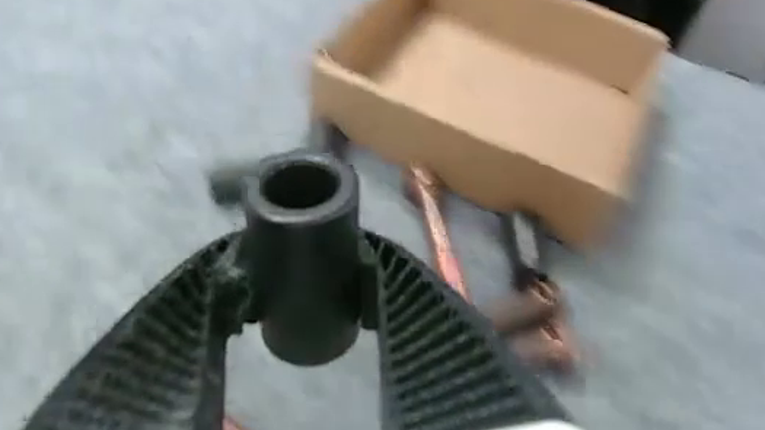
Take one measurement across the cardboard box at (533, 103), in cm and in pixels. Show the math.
Actual size ≈ 15.8 cm
Opposite edges: (345, 26), (639, 147)
Size in the image = √((639 − 345)² + (147 − 26)²) = 318 px
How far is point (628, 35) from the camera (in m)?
0.385
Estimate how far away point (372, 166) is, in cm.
33.1
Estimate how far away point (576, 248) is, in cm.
30.5
